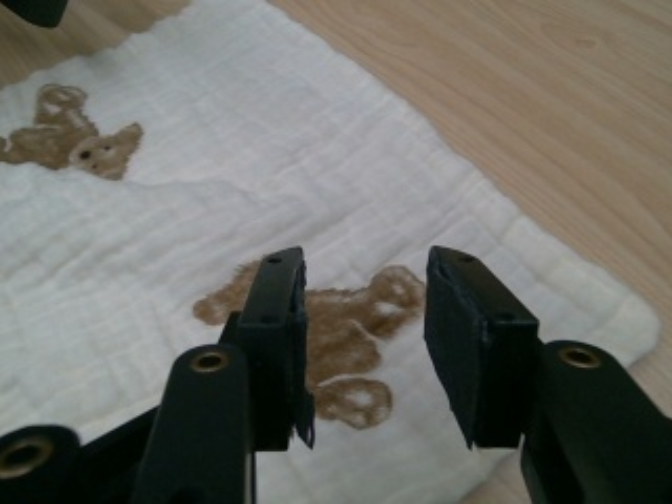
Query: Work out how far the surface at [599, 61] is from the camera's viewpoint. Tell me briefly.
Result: Roughly 22.4 cm.
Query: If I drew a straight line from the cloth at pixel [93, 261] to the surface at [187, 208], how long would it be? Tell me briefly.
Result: approx 4.3 cm
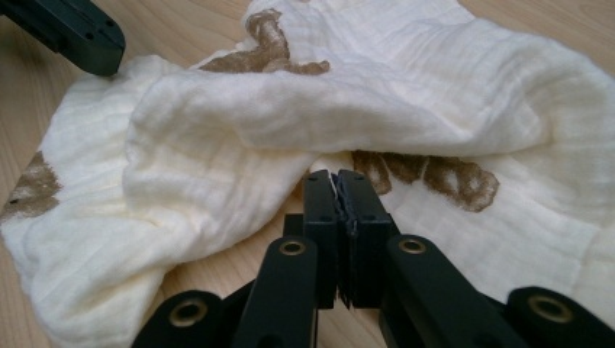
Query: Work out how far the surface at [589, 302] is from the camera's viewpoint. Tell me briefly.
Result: Roughly 10.6 cm.
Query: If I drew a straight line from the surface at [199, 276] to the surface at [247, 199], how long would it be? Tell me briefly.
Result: approx 3.4 cm
